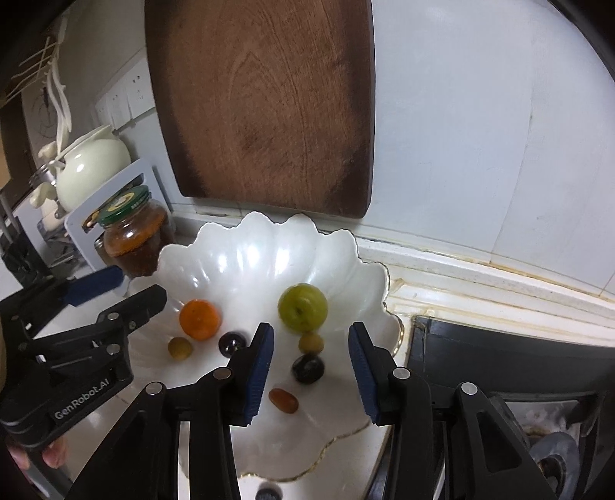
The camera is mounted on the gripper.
What's the z-distance of the point at (185, 346) from the camera, in cm?
21.1 cm

Between the point at (291, 122) and the point at (265, 245), which is further from where the shot was taken?
the point at (265, 245)

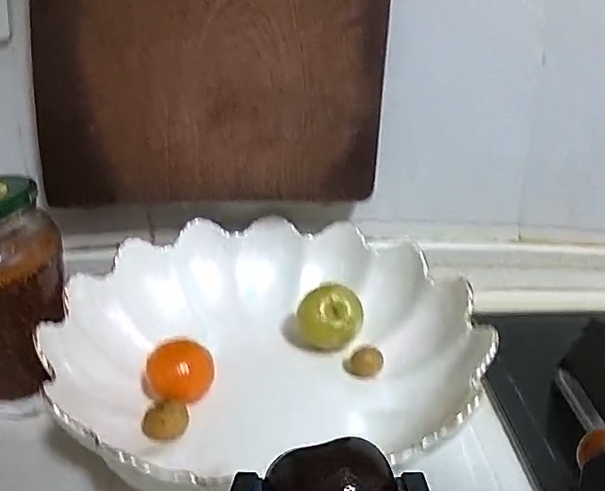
What's the z-distance of the point at (308, 481) from the camera, in cm?
10.1 cm

Between the point at (97, 24) and the point at (487, 77), which is further from where the shot was taken?
the point at (487, 77)

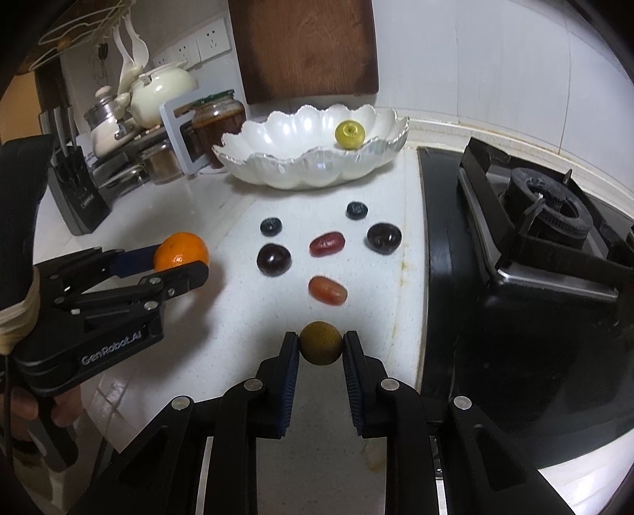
What's the z-distance of the point at (470, 184) from the camera, in cm?
23.7 cm

Between the point at (303, 298) and the point at (329, 63), which is further from where the shot was taken?
the point at (329, 63)

